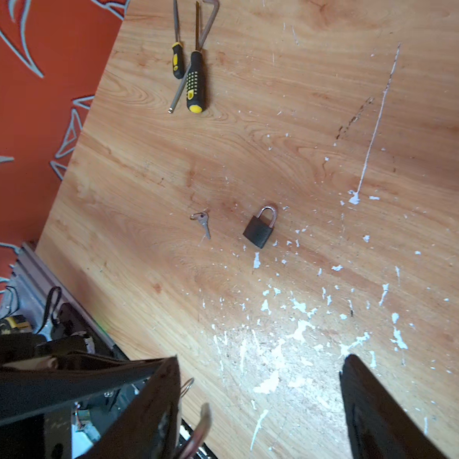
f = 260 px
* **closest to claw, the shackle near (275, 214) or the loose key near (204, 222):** the shackle
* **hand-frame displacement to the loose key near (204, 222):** left: 8.2 cm / down: 8.4 cm / forward: 27.8 cm
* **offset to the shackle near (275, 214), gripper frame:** right: 1.9 cm / down: 5.2 cm / forward: 23.6 cm
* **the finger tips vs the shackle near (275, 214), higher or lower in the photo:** lower
